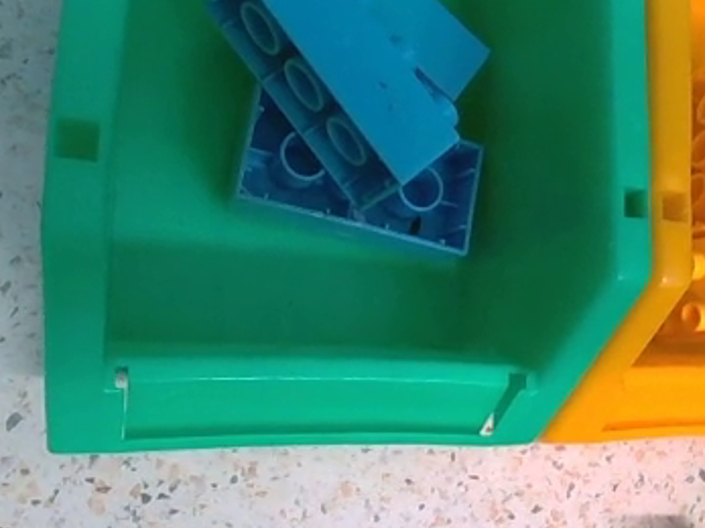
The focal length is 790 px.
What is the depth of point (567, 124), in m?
0.19
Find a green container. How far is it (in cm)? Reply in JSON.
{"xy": [210, 321], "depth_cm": 21.1}
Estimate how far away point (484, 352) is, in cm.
22.0
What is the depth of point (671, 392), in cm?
21.7
